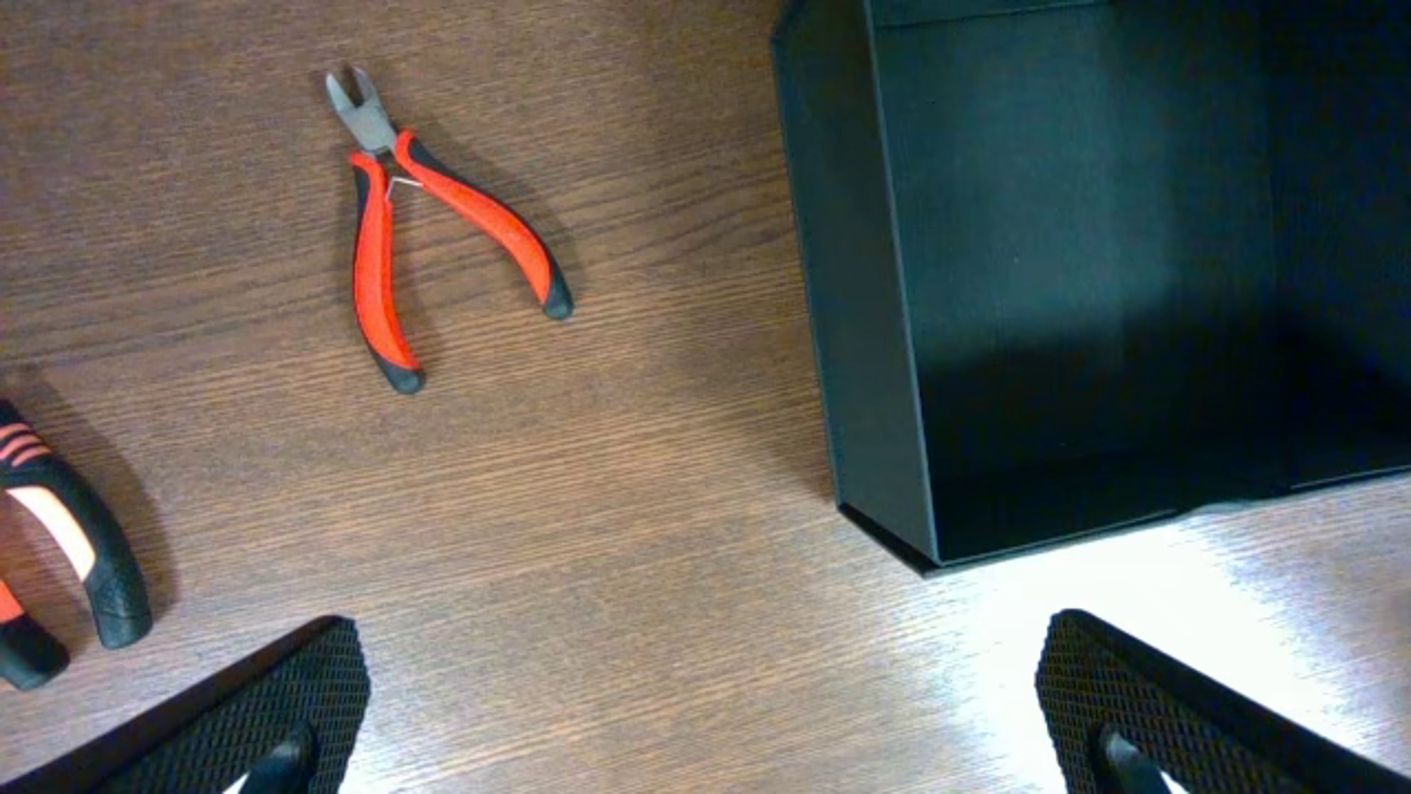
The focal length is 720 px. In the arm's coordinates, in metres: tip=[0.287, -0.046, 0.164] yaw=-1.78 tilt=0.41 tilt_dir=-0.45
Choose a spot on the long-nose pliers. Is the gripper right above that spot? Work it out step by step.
Long-nose pliers: pixel (384, 142)
Going straight down, the gripper lands at: (656, 458)
Error right in the image ≈ -0.093 m
Error up in the image ≈ 0.109 m
Image right, in the arm's axes = (cos(yaw), sin(yaw)) = (cos(-1.78), sin(-1.78)) = (-0.208, -0.978)
Image up, in the arm's axes = (-sin(yaw), cos(yaw)) = (0.978, -0.208)
Move = error right × image right + error up × image up = -0.093 × (-0.208, -0.978) + 0.109 × (0.978, -0.208) = (0.126, 0.068) m
Target = tip + move = (0.287, -0.046) + (0.126, 0.068) = (0.413, 0.022) m
Distance to move = √(0.126² + 0.068²) = 0.143 m
Lined up (within 0.02 m)? 0.143 ≥ 0.02, so no
